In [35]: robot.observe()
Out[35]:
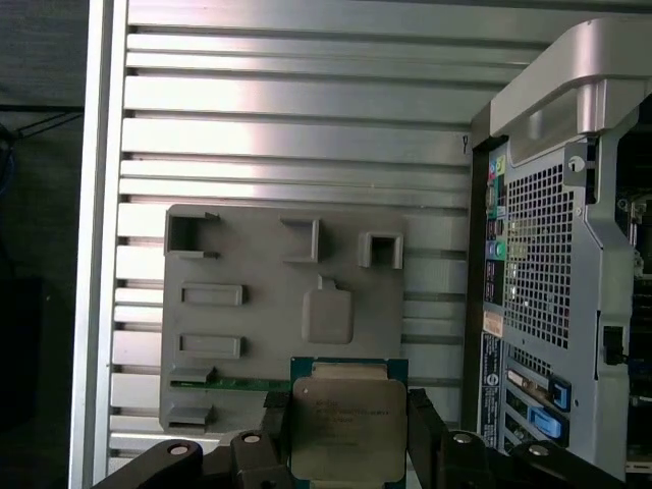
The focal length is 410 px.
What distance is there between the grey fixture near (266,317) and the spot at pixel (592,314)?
About 0.252 m apart.

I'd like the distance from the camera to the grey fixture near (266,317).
Roughly 0.369 m.

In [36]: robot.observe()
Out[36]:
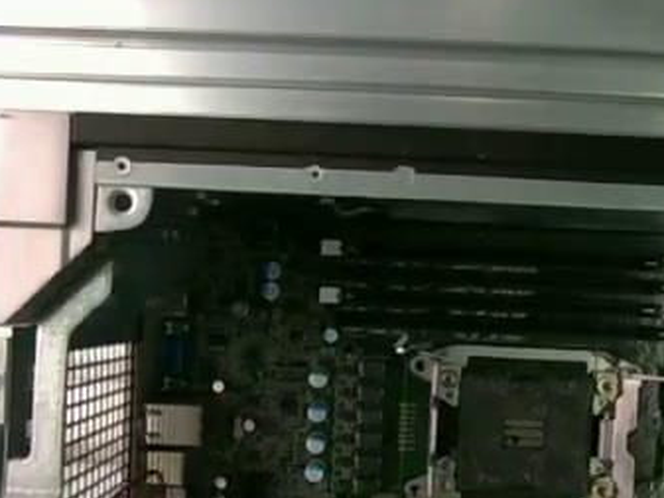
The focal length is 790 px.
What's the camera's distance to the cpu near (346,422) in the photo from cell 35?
I'd say 0.149 m.

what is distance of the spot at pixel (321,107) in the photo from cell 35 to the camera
Depth: 0.377 m.

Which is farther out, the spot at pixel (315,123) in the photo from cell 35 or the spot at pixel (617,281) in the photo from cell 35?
The spot at pixel (315,123) in the photo from cell 35, it's more distant.

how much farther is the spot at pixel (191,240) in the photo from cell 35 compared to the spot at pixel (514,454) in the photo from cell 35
Estimated 0.262 m.

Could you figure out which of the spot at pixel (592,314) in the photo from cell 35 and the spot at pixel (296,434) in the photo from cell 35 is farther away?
The spot at pixel (592,314) in the photo from cell 35 lies farther out.

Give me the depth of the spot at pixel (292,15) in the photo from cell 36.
The spot at pixel (292,15) in the photo from cell 36 sits about 0.382 m away.

